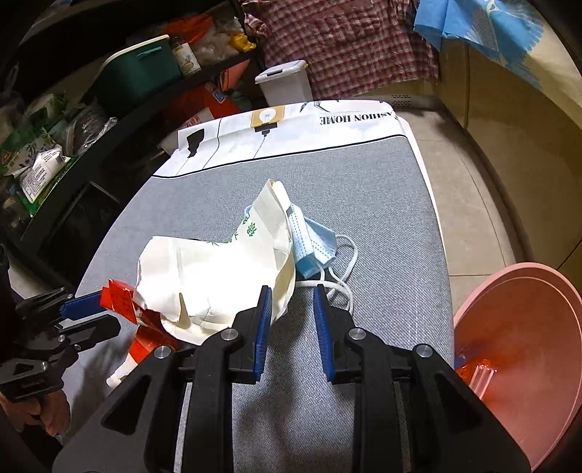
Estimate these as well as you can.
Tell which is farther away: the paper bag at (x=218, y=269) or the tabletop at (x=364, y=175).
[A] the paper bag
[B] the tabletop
[B]
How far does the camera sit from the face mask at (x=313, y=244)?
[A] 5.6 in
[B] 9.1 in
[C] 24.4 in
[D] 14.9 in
[A]
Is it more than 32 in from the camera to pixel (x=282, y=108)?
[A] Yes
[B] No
[B]
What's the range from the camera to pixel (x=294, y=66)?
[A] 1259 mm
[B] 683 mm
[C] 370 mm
[B]
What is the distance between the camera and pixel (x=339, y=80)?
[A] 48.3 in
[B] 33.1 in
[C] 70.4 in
[B]
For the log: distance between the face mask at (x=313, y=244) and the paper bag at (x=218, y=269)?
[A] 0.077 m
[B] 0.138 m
[A]
